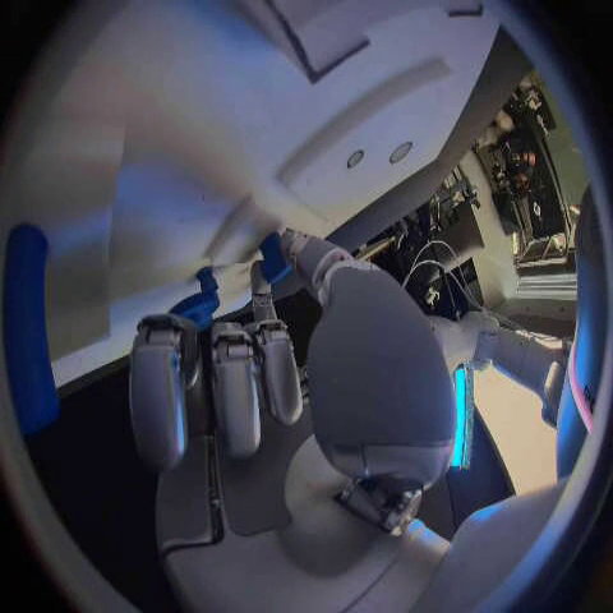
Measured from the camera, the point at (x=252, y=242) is 0.123m away.
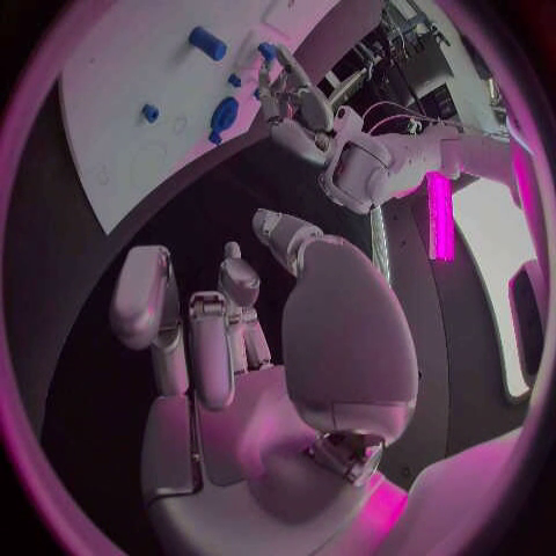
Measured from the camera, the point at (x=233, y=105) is 0.207m away.
